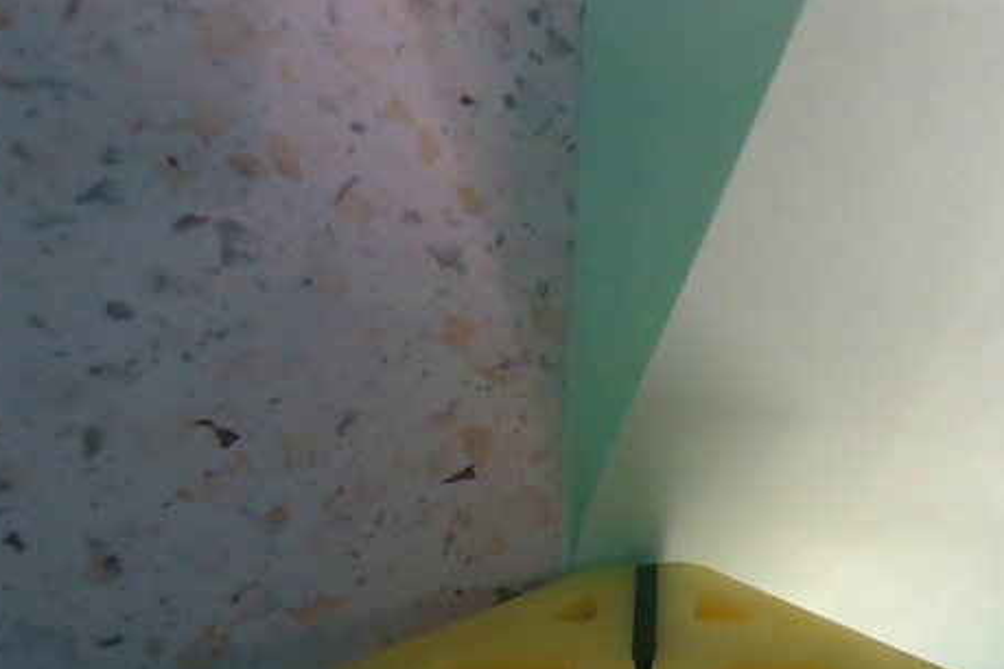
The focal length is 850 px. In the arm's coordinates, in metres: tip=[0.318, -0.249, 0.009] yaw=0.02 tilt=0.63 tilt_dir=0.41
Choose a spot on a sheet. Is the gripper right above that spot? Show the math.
Sheet: pixel (985, 204)
Spot straight below the gripper: (635, 597)
Gap right in the image ~ 0.056 m
Gap up in the image ~ 0.039 m
Image right, in the arm's axes = (cos(yaw), sin(yaw)) = (cos(0.02), sin(0.02)) = (1.000, 0.020)
Image up, in the arm's axes = (-sin(yaw), cos(yaw)) = (-0.020, 1.000)
Move = gap right * image right + gap up * image up = 0.056 * (1.000, 0.020) + 0.039 * (-0.020, 1.000) = (0.055, 0.040) m
Target = tip + move = (0.318, -0.249) + (0.055, 0.040) = (0.373, -0.209) m
Distance to move = sqrt(0.055**2 + 0.040**2) = 0.068 m
Lined up (within 0.02 m)? 0.068 >= 0.02, so no
